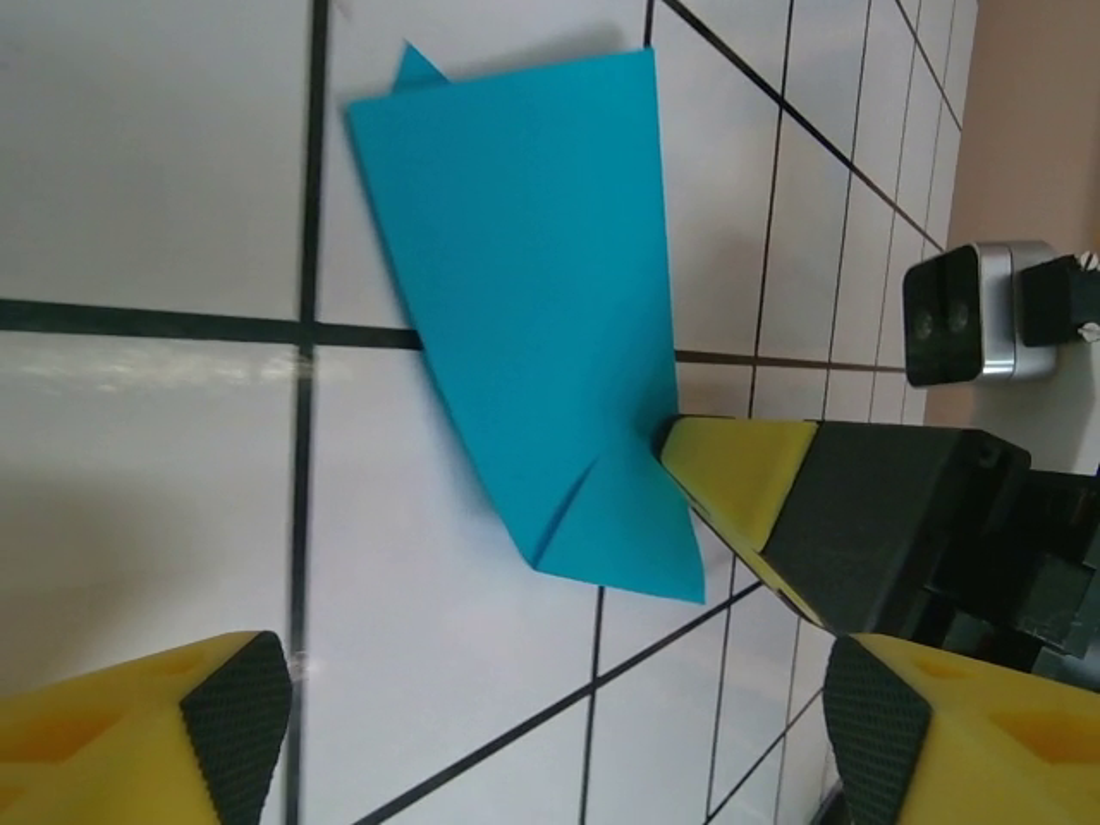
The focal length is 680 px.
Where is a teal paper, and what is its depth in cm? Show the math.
Pixel: (518, 198)
Edge pixels: (499, 76), (546, 571)
Size in the image = sqrt((546 - 499)**2 + (571 - 76)**2) = 497 px
Real size ~ 11.6 cm
Depth = focal length * real size / size in the image = 680 * 11.6 / 497 = 15.9 cm
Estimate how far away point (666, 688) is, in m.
0.24
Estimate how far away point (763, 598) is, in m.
0.32
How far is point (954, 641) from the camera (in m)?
0.17
